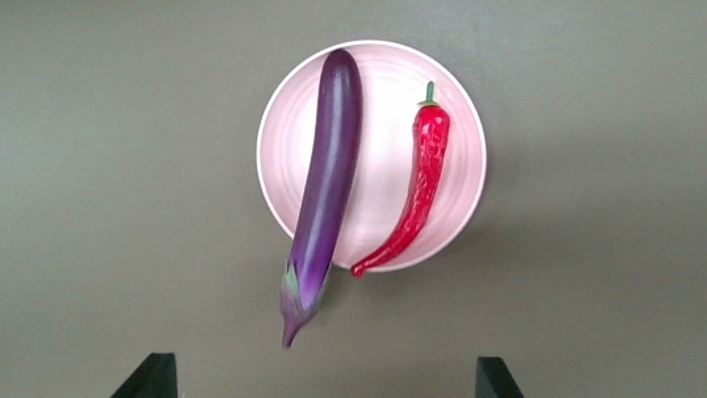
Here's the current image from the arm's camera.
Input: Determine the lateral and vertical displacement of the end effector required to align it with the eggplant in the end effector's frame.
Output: Left: 0.7in and up: 1.0in.
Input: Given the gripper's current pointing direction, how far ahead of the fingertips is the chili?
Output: Approx. 10.5in.
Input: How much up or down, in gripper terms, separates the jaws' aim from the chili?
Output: Up: 1.0in.
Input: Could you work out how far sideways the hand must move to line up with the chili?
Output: Right: 2.3in.
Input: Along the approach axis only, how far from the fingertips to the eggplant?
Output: Approx. 10.2in.
